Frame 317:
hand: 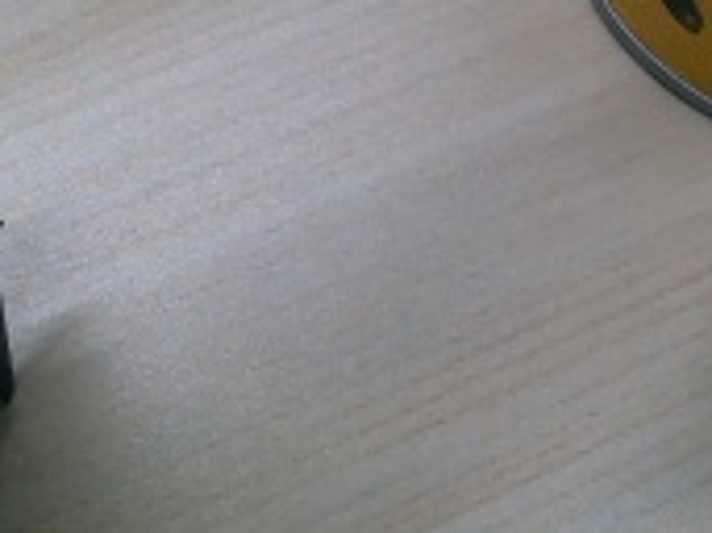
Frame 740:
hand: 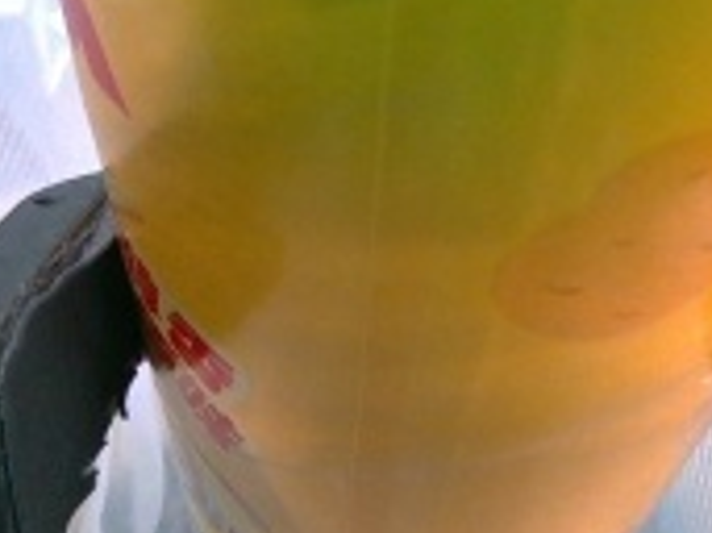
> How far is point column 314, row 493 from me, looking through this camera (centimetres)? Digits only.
8.2
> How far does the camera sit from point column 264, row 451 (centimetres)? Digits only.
7.9
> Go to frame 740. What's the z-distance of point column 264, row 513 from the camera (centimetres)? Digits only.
8.8
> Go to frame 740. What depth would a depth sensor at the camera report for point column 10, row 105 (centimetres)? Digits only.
18.2
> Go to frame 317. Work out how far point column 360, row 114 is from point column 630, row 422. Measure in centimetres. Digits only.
5.0
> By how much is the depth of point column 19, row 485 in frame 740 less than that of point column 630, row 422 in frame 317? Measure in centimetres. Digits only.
2.9
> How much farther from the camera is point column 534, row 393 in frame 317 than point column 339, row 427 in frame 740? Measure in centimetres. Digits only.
3.1
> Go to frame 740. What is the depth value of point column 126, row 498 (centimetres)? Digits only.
32.6
